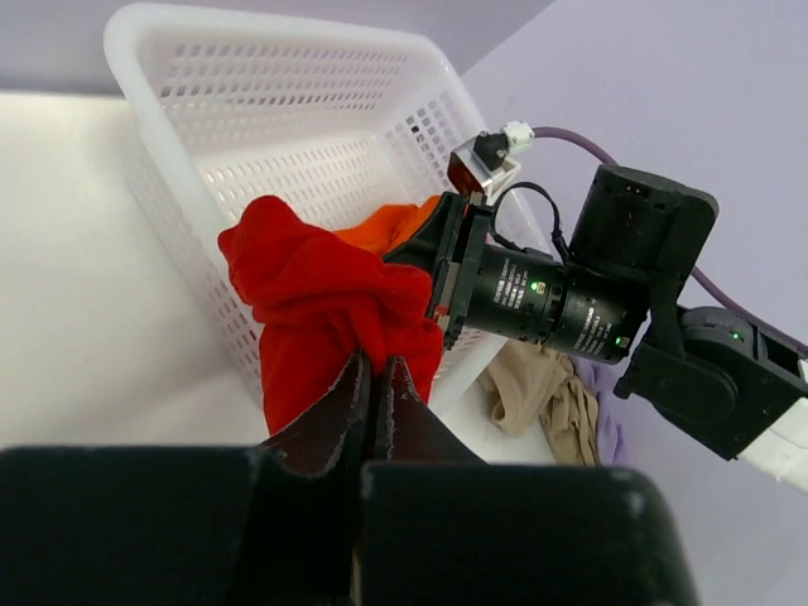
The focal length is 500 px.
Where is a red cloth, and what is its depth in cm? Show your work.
Pixel: (326, 299)
Endpoints: (255, 317), (431, 280)
Apparent size = sqrt((431 - 255)^2 + (317 - 280)^2) = 180 px
True size ≈ 5.3 cm
Depth = focal length * true size / apparent size = 500 * 5.3 / 180 = 14.7 cm
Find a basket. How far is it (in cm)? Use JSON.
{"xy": [337, 119], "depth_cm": 46.3}
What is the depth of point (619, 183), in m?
0.270
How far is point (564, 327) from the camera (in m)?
0.302
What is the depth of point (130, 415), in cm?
26.8
